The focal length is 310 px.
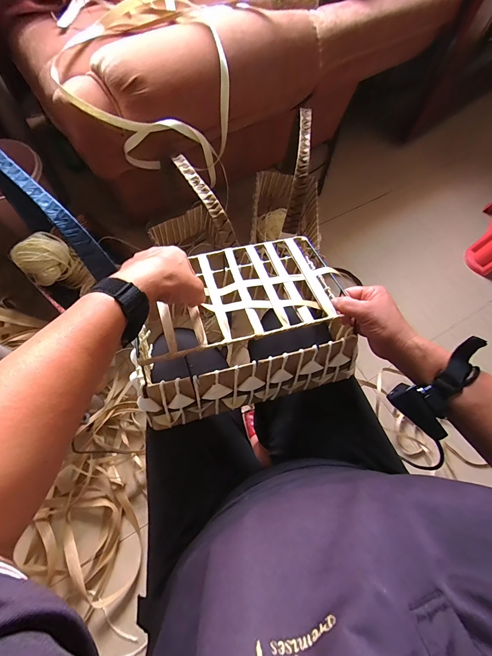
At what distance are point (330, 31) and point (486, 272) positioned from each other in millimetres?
1023

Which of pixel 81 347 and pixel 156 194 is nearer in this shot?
pixel 81 347

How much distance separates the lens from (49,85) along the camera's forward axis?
2.551 feet

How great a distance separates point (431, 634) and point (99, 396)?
0.93 m

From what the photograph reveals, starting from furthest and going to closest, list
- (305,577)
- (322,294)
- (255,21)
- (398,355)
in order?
(255,21), (322,294), (398,355), (305,577)

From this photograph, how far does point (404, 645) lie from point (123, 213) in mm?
1249

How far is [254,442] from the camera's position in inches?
31.88

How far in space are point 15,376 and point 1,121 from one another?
118.2cm

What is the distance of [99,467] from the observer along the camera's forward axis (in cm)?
82.8

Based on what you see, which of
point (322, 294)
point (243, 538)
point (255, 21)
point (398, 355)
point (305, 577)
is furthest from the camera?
point (255, 21)

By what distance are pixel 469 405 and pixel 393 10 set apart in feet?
4.46

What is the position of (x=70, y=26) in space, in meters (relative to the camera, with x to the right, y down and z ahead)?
(-0.467, -0.803, 0.816)

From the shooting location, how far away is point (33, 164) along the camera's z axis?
0.95 metres

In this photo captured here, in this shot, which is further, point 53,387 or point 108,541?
point 108,541

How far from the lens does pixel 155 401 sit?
0.41 m

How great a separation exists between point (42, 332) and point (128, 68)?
777mm

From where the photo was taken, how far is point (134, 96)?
28.15 inches

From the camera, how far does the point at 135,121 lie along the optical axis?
73.7 cm

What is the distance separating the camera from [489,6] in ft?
3.75

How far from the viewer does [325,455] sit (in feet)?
1.53

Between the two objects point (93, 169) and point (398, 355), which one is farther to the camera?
point (93, 169)

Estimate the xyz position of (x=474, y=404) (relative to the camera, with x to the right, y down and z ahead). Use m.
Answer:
(0.258, 0.086, 0.346)

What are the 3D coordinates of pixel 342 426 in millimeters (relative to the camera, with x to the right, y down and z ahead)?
(153, 155, 485)
